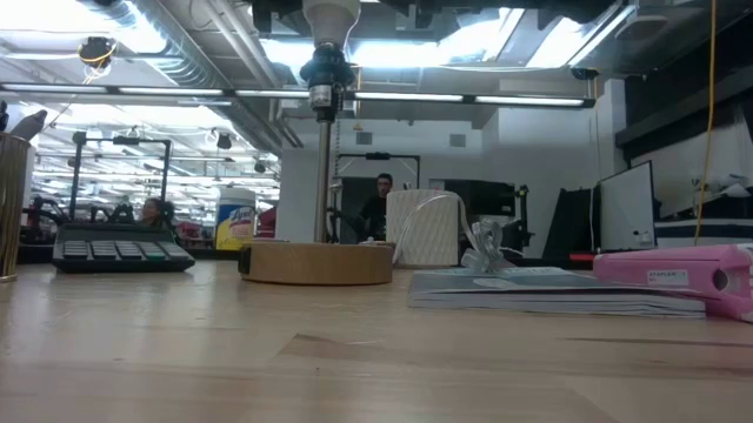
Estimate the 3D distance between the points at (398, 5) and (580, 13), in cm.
18.7
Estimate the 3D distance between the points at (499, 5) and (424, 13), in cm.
11.8
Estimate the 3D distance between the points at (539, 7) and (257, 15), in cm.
30.1
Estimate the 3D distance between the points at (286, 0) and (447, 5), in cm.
16.9
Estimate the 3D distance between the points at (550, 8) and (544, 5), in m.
0.02
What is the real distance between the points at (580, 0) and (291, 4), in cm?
29.3
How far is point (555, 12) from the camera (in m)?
0.37
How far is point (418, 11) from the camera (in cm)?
47.8
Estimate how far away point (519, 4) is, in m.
0.39
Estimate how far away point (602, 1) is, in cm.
37.1
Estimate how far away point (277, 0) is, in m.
0.41
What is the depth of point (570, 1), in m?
0.37
